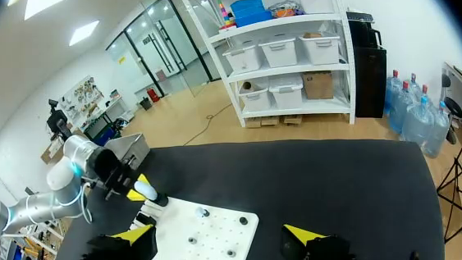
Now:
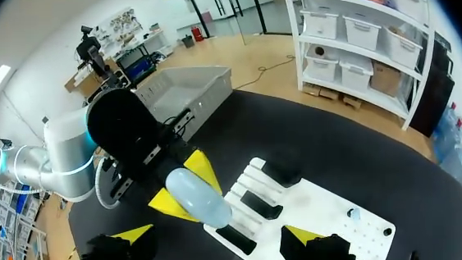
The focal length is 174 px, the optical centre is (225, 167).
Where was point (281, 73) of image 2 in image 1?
[226, 116]
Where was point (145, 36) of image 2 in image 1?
[107, 104]
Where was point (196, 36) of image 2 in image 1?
[152, 97]
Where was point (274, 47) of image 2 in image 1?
[219, 93]
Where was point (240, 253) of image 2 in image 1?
hidden
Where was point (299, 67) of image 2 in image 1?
[237, 106]
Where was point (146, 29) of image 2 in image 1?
[107, 97]
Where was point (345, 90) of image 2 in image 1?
[283, 112]
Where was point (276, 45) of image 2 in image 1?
[220, 90]
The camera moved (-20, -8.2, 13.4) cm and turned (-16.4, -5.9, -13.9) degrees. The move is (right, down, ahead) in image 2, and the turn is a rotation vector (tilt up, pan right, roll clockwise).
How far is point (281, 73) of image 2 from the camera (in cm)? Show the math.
Same point in image 1: (226, 116)
Lens distortion: too large to triangulate
Depth by eye ≈ 174.1 cm
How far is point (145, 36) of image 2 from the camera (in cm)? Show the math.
Same point in image 1: (107, 104)
Lens distortion: too large to triangulate
Depth by eye ≈ 295.8 cm
